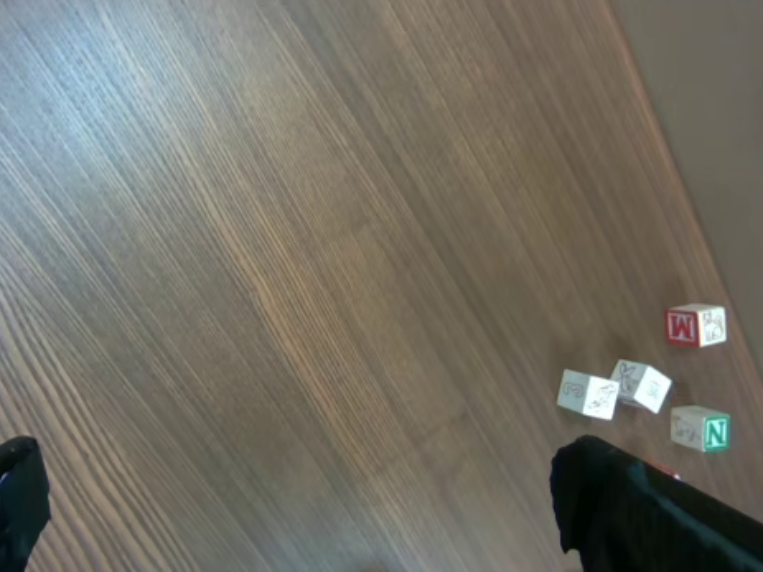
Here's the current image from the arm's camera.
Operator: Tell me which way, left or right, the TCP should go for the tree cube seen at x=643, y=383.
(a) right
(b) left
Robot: a
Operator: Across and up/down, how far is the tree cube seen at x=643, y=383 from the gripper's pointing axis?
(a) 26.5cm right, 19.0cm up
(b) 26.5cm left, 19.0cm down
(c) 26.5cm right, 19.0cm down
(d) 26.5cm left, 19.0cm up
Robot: c
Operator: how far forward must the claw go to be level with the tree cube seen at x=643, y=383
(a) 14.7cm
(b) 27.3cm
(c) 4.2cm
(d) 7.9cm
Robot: b
